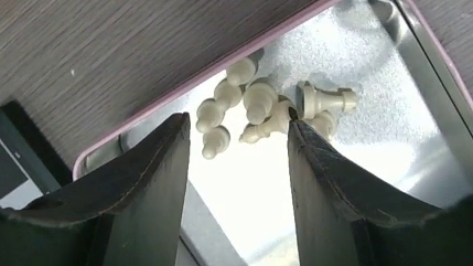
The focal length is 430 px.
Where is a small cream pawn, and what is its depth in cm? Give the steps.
Position in the image: (217, 138)
Edges: (203, 150), (229, 133)
Span in the image = √((229 − 203)² + (150 − 133)²) = 31 px
Physical span ≈ 1.8 cm
Distance from the camera = focal length × physical span / span in the image = 430 × 1.8 / 31 = 25.0 cm
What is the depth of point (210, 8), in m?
0.24
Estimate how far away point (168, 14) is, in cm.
24.6
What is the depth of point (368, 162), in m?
0.24
